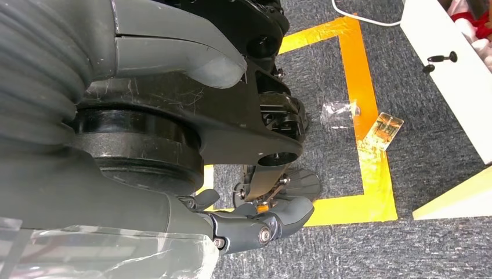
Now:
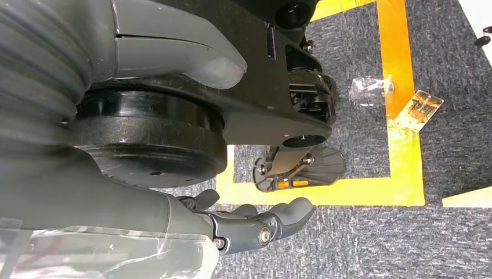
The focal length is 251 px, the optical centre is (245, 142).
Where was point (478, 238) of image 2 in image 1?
[448, 248]
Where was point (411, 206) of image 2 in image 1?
[385, 221]
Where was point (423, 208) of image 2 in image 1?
[396, 223]
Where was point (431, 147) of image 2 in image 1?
[397, 164]
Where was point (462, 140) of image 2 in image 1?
[423, 156]
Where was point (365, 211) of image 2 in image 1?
[344, 229]
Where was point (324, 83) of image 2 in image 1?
[292, 104]
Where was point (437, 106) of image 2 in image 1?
[399, 126]
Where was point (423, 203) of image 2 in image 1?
[396, 218]
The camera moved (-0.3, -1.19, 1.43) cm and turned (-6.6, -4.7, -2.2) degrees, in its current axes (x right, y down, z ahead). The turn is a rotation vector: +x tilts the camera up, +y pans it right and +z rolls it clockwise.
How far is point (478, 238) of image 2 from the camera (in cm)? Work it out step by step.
Match in image 1: (448, 248)
Lens distortion: small
Without the rotation = (448, 248) rotated by (6.6, 4.7, 2.2) degrees = (470, 230)
Disparity in x = 470 - 478 = -8 px, too small to triangulate
Depth ≈ 53.0 cm
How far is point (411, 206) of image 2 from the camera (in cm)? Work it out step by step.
Match in image 1: (385, 221)
Lens distortion: small
Without the rotation = (385, 221) rotated by (6.6, 4.7, 2.2) degrees = (406, 199)
Disparity in y = 199 - 206 = -7 px, too small to triangulate
Depth ≈ 59.8 cm
